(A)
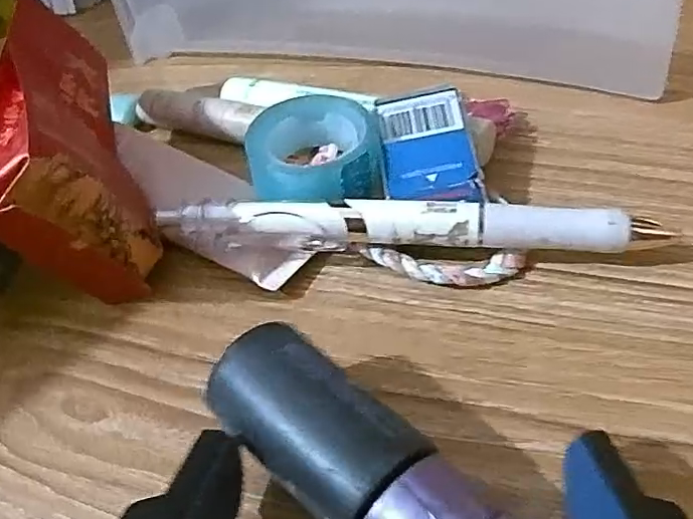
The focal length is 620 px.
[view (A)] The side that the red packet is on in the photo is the left.
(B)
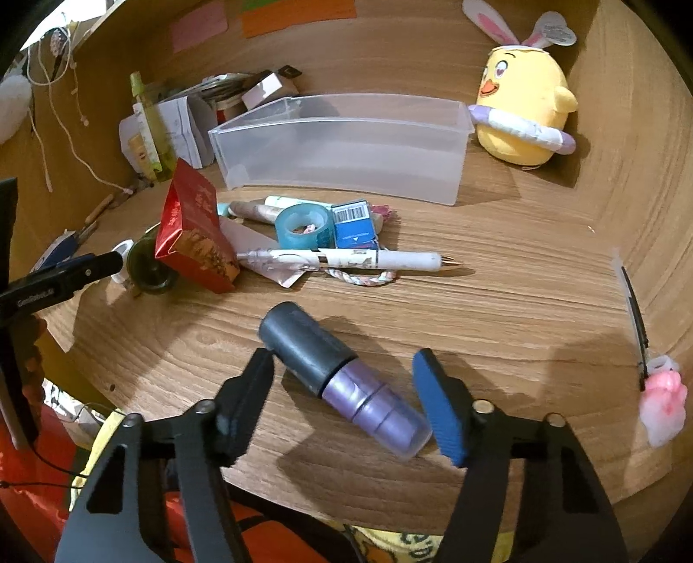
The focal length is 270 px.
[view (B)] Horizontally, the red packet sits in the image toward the left.
